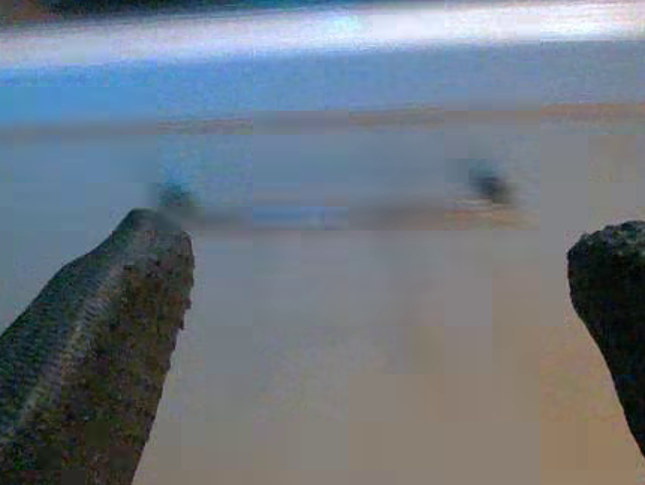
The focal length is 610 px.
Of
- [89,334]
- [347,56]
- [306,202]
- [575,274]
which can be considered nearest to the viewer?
[89,334]

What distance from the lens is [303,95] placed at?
30.7 cm

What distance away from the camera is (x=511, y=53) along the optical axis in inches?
11.16

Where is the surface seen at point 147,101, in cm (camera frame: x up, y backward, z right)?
(7.5, -31.8, -9.3)

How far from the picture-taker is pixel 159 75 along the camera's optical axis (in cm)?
31.0

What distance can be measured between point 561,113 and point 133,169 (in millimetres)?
239

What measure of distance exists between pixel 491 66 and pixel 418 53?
37 millimetres

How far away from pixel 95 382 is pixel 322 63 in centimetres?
25.2

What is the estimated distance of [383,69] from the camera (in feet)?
0.967

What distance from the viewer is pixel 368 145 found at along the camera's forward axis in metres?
0.323

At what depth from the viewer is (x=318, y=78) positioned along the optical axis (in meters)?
0.301

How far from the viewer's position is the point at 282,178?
34.2 centimetres

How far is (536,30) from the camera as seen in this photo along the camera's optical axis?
289 mm

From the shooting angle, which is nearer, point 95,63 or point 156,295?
point 156,295

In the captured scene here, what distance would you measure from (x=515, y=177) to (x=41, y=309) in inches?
11.67

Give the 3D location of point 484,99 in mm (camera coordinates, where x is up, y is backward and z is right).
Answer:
(73, -299, 82)

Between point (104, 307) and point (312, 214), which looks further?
point (312, 214)

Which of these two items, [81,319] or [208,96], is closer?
[81,319]

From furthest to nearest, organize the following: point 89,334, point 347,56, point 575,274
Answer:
point 347,56 > point 575,274 > point 89,334

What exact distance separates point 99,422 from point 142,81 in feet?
0.897

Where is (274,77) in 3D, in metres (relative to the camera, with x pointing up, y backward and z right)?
(0.085, -0.303, -0.025)

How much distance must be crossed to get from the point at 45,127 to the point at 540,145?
272 millimetres

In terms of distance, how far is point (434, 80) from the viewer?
0.295 metres
